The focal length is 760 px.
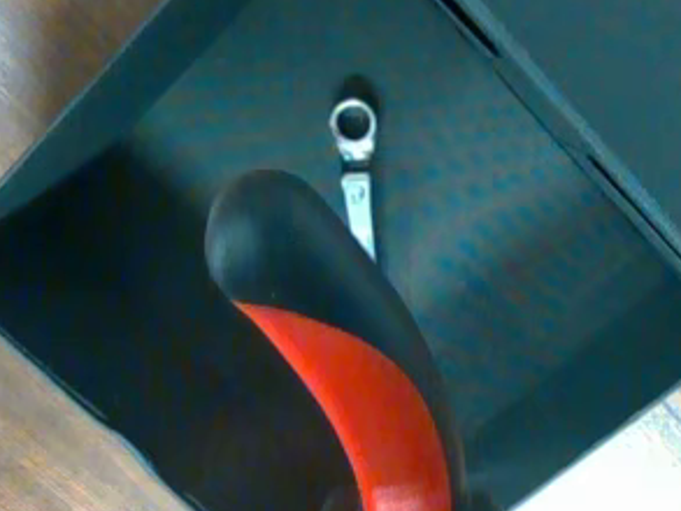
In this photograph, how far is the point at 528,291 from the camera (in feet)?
1.017

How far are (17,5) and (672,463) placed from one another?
0.338m

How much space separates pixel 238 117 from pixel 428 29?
0.275 feet

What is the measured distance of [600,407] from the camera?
25.9 cm

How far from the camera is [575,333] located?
31.2 centimetres

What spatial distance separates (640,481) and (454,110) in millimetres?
186

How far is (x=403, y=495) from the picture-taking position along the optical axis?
8.1 centimetres

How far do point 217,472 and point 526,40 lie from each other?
0.190 metres

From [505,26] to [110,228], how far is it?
19.3 centimetres

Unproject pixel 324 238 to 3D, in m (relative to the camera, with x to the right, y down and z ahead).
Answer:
(-0.002, -0.002, 0.080)

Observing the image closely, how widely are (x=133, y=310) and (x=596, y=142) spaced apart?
20.1 centimetres

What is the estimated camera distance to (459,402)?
328 mm

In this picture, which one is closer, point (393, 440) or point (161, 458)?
point (393, 440)

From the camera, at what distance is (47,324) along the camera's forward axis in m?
0.279

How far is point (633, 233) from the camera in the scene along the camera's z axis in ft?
0.974

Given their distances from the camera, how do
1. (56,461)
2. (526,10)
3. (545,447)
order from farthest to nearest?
(56,461) → (545,447) → (526,10)

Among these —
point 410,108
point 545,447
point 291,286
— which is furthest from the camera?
point 410,108

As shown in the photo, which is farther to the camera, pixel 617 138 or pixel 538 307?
pixel 538 307

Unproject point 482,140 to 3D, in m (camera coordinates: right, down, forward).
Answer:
(0.057, -0.046, 0.296)

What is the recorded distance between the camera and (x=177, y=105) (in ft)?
1.021

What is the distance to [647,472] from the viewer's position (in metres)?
0.326

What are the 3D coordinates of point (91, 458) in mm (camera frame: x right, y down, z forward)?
(-116, 96, 367)
